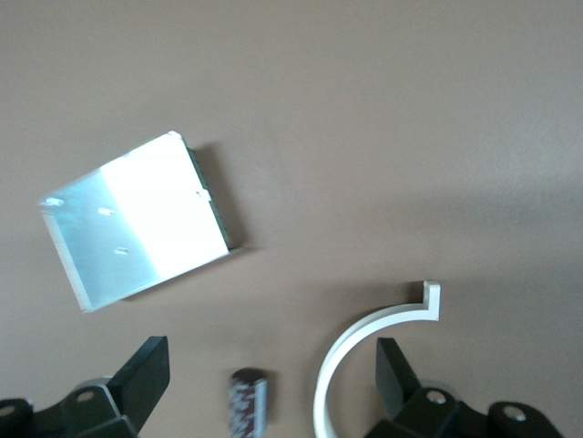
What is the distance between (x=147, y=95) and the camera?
0.303 meters

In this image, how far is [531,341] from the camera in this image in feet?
0.872

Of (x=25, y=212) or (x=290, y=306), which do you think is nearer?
(x=290, y=306)

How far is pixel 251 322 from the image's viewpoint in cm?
29.9

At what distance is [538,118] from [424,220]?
0.360 feet

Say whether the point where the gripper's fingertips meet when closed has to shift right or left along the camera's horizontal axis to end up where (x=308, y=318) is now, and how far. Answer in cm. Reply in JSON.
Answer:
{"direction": "right", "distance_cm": 2.2}

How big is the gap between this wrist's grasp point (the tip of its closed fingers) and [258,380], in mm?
134

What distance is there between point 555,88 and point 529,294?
153mm

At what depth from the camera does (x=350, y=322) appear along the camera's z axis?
28.6 centimetres

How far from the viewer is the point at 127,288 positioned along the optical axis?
0.274 metres

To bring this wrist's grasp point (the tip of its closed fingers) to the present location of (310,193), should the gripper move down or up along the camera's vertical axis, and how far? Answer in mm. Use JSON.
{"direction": "up", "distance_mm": 86}

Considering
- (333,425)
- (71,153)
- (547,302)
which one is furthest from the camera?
(71,153)

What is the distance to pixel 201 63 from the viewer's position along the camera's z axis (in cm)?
29.4

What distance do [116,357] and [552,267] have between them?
372 millimetres

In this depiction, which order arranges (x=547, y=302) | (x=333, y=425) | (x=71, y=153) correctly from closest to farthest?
(x=547, y=302)
(x=333, y=425)
(x=71, y=153)

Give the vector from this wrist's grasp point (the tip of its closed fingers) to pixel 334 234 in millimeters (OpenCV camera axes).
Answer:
(43, -53, 121)

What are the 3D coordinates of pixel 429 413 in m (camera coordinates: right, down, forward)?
(0.037, 0.053, 0.097)

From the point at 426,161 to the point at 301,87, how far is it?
0.115m

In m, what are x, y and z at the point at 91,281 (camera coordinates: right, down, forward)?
(-0.161, 0.046, 0.278)

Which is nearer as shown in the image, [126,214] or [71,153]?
[126,214]

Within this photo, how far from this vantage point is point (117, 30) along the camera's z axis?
0.304 m

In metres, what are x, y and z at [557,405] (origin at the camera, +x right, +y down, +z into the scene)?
(0.199, 0.138, 0.266)

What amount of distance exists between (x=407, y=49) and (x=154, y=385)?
0.275 metres

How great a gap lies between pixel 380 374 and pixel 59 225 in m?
0.267

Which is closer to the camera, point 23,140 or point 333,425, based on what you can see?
point 333,425

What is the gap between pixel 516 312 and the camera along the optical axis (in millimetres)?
266

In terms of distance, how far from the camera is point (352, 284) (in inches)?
11.20
